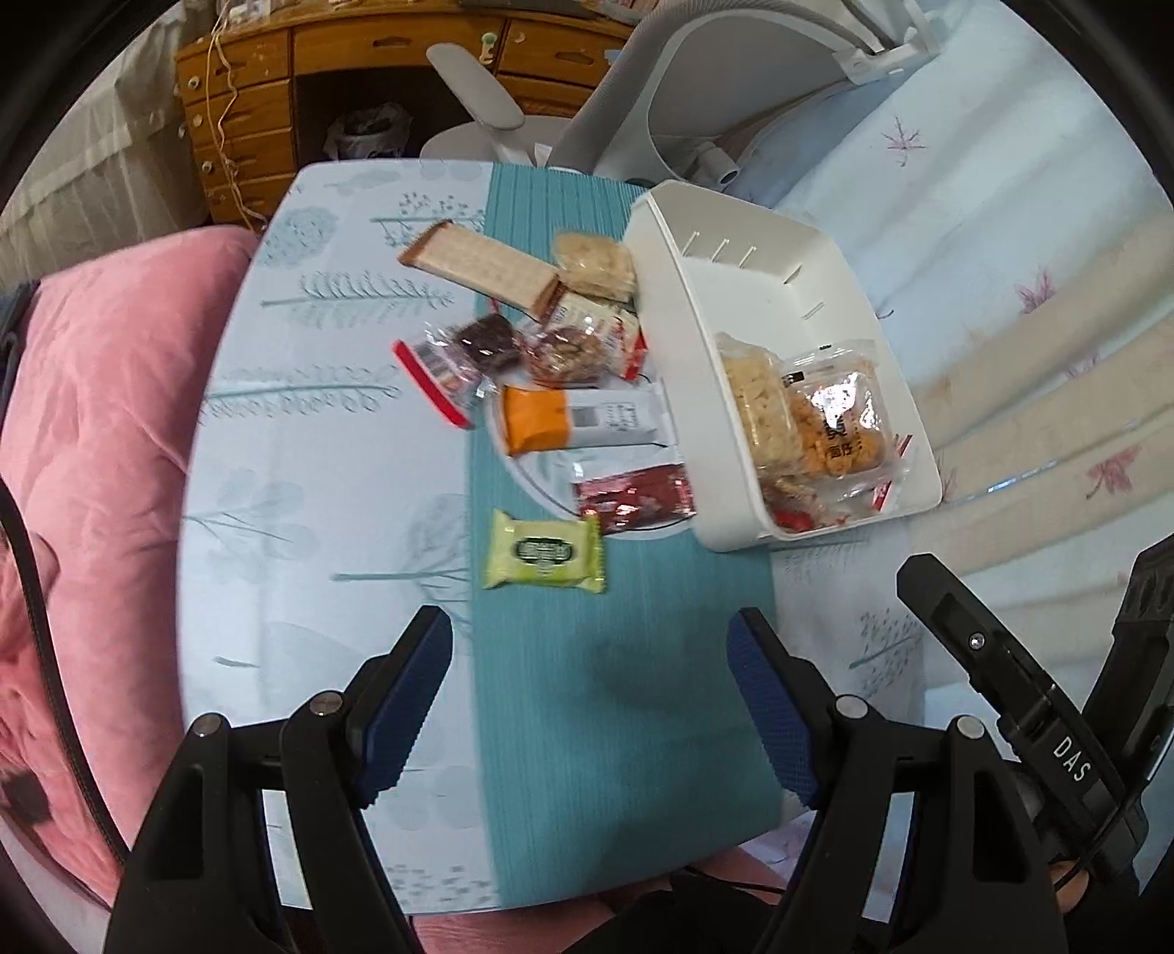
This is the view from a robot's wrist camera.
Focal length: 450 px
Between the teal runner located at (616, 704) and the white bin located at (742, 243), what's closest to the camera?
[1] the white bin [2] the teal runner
2
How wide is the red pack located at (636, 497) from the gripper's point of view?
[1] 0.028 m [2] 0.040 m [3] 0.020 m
2
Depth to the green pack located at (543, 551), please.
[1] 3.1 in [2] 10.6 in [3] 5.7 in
2
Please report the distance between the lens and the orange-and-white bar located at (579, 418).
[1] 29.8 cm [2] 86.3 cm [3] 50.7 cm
1
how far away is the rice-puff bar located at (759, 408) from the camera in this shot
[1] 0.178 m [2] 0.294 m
2
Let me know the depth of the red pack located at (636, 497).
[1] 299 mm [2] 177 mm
1
